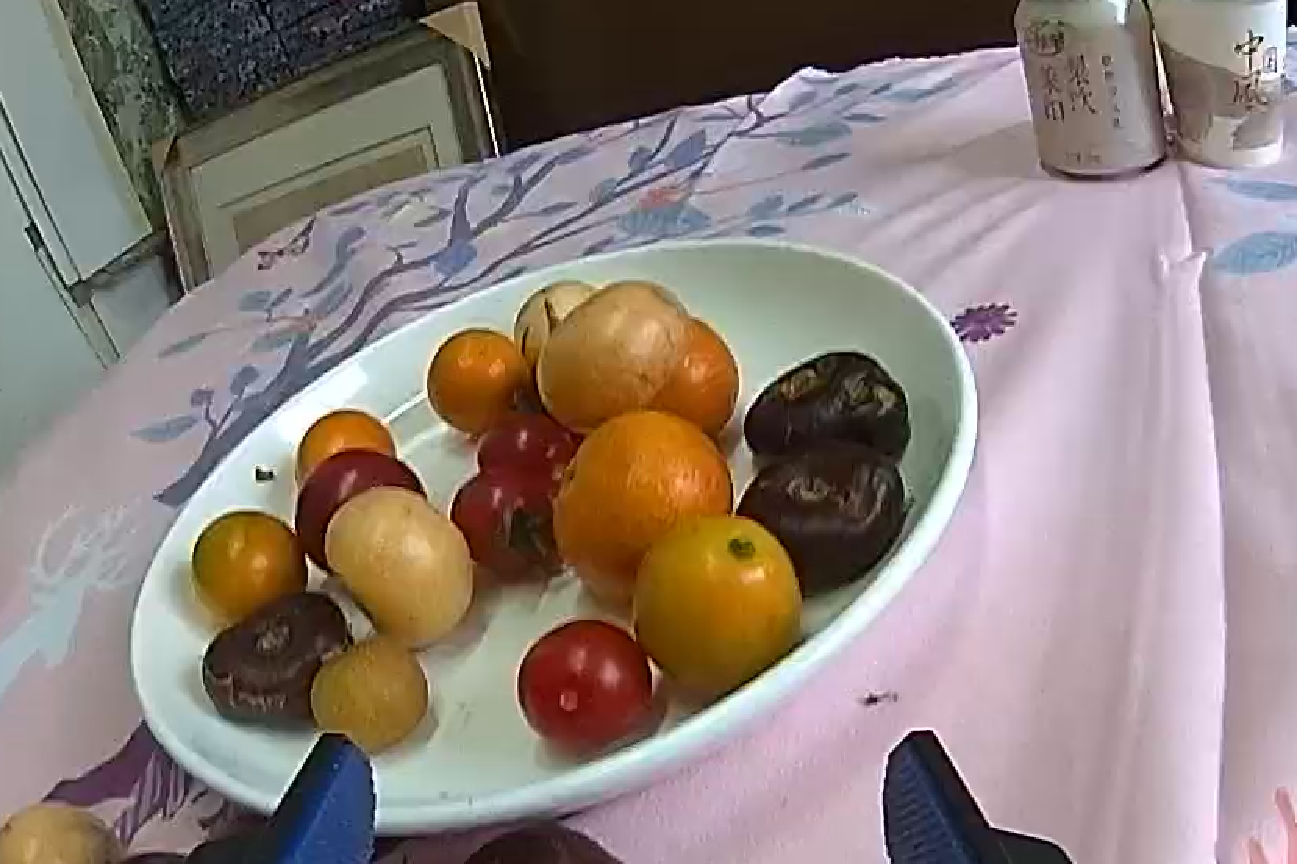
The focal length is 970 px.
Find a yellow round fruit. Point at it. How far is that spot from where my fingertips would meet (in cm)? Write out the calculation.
Where the fingertips would meet: pixel (642, 770), depth: about 12.9 cm
Yellow round fruit: pixel (718, 592), depth: about 19.5 cm
Forward = object depth - fingertip depth = 19.5 - 12.9 = 6.6 cm
Right of the fingertips: about 1.6 cm
Down from the fingertips: about -1.9 cm
Distance = sqrt(forward^2 + right^2 + down^2) = sqrt(6.6^2 + 1.6^2 + (-1.9)^2) = 7.1 cm
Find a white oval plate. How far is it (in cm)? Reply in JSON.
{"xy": [786, 302], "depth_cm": 32.3}
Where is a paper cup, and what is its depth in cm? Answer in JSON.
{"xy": [1221, 21], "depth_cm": 31.1}
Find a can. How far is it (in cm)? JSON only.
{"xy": [1091, 91], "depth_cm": 36.3}
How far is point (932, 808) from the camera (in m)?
0.10
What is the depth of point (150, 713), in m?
0.22
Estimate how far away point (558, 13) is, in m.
1.18
